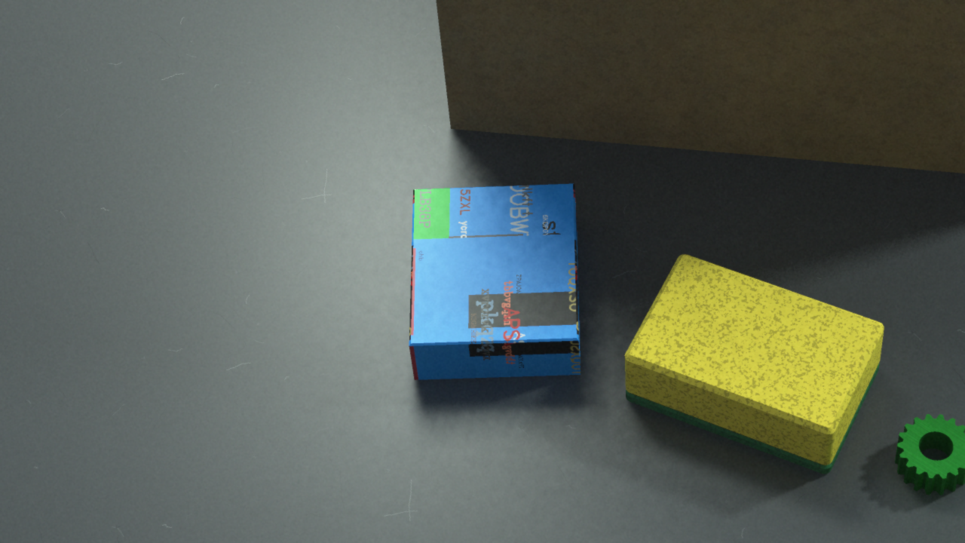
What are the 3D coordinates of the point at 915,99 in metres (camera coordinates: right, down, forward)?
(0.190, -0.075, 1.044)

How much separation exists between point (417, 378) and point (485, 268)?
2.20 inches

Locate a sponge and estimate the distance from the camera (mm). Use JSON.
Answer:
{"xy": [753, 363], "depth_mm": 985}

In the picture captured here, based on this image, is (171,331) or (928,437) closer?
(928,437)

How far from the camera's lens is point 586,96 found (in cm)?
107.9

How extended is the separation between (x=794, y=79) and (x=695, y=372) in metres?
0.15

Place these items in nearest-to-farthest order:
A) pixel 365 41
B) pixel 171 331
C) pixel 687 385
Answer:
pixel 687 385 → pixel 171 331 → pixel 365 41

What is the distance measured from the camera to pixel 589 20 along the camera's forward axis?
103.8cm

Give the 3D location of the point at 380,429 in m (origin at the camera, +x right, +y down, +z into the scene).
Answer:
(-0.044, 0.067, 1.017)

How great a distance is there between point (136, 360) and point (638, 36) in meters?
0.26

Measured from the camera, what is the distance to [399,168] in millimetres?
1101

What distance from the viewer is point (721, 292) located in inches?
39.65

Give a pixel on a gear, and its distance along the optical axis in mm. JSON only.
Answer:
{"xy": [925, 467], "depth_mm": 974}

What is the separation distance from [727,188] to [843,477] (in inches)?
6.29

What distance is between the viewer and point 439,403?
3.356 ft

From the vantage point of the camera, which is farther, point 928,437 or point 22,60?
point 22,60

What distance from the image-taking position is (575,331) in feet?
3.31

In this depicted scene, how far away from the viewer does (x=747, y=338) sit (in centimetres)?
99.2

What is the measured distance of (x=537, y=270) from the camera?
1.03 meters
